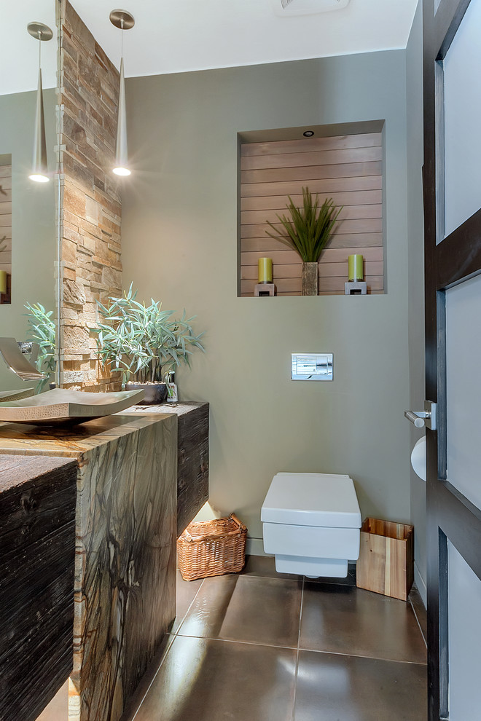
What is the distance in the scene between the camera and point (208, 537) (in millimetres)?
2098

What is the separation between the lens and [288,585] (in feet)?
6.74

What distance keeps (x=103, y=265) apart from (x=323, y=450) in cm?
145

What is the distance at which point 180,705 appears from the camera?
135cm

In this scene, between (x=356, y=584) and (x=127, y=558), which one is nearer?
(x=127, y=558)

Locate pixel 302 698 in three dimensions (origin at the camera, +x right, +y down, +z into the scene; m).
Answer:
(0.19, 1.02, 1.38)

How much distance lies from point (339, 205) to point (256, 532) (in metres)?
1.79

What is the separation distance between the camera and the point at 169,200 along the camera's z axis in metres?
2.44

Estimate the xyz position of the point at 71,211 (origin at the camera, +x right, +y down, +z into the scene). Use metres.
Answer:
(-0.74, -0.65, 1.99)

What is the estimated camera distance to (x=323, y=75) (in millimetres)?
2287

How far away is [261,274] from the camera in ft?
7.98

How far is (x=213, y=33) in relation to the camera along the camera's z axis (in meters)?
2.13

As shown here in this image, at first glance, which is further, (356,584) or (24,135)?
(356,584)

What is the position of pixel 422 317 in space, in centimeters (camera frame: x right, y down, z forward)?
(77, -18, 194)

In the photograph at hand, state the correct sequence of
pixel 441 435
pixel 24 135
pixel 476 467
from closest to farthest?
pixel 476 467 → pixel 441 435 → pixel 24 135

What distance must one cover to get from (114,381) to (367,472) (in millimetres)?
1378

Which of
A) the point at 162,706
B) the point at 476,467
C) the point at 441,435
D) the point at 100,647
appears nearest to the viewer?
the point at 476,467

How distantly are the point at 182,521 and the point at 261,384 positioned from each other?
77 centimetres

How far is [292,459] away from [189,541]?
0.63 meters

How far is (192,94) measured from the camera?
94.9 inches

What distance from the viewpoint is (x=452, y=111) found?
914 mm

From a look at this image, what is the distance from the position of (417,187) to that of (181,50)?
1338mm

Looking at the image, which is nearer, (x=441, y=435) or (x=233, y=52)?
(x=441, y=435)
